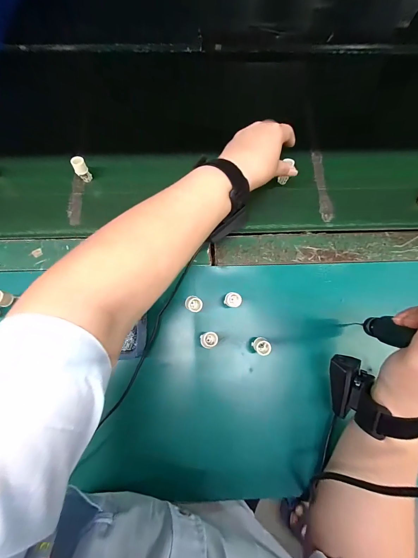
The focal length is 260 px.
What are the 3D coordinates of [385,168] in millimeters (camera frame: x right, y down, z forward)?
(332, -208, 482)

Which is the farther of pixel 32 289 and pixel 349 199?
pixel 349 199

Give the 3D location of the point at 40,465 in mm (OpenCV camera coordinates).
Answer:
(-90, 100, 137)

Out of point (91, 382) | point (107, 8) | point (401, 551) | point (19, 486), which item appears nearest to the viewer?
point (19, 486)

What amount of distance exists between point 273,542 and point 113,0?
1.06 metres

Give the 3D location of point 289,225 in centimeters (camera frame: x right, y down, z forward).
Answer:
(13.0, -8.6, 41.7)

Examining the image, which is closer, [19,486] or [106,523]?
[19,486]

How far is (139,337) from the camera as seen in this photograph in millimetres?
349

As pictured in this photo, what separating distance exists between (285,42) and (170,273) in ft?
1.93

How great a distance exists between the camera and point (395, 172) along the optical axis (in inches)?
18.51

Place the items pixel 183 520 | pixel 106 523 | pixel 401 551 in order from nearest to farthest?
pixel 106 523
pixel 183 520
pixel 401 551

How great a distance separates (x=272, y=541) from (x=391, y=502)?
133mm

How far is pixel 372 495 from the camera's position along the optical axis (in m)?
0.28

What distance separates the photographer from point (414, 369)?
212 mm

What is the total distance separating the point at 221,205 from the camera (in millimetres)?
279

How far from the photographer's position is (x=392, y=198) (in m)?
0.46

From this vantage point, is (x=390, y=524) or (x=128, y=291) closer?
(x=128, y=291)

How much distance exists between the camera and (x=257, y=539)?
27.9 centimetres

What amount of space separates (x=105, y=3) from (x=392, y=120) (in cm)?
71.8

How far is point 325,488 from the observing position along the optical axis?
0.996ft

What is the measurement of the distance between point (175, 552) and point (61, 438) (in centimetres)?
14.2

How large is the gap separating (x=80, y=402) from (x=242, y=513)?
0.921 feet

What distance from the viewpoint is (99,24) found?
0.62m
